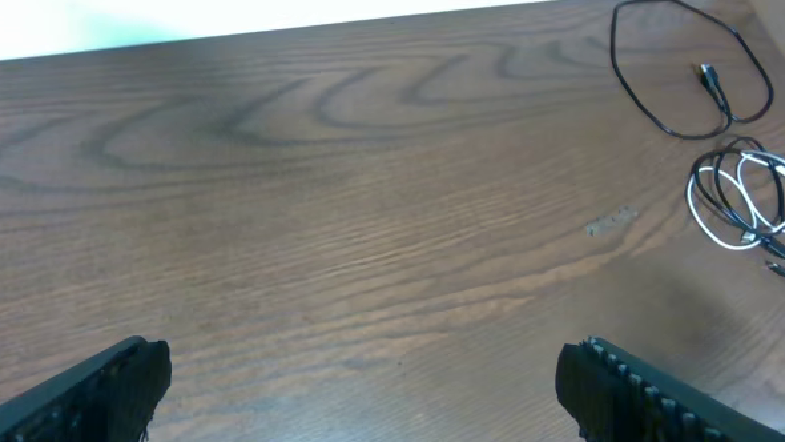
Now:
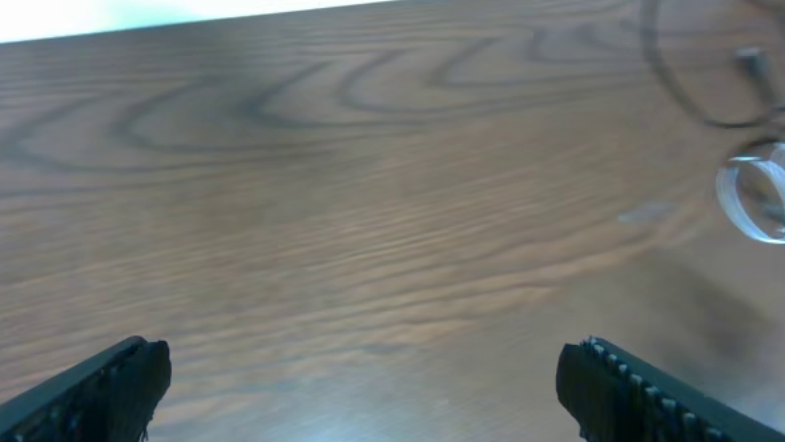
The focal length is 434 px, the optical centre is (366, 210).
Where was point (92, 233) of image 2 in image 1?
[64, 255]
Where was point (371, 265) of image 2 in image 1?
[348, 281]
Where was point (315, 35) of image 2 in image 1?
[290, 53]
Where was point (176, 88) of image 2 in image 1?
[150, 107]
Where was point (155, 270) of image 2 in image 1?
[129, 292]
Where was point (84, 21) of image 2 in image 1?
[55, 41]
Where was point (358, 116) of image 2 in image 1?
[333, 133]
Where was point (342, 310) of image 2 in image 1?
[320, 327]
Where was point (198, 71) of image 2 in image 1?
[173, 90]
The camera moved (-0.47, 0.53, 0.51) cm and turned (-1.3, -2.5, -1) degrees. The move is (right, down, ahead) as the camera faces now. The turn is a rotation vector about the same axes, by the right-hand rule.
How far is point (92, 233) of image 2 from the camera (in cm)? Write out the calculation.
Same point in image 1: (64, 255)
Lens distortion: small
With the camera's turn undone = (64, 255) rotated by (1.3, 2.5, 1) degrees = (91, 239)
Shift in y = 239 - 233 = 6 px, too small to triangulate
Depth ≈ 34.6 cm
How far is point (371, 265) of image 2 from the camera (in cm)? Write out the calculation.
Same point in image 1: (348, 281)
Lens distortion: small
With the camera's turn undone = (348, 281) rotated by (1.3, 2.5, 1) degrees = (366, 271)
Shift in y = 271 - 265 = 6 px, too small to triangulate
Depth ≈ 39.1 cm
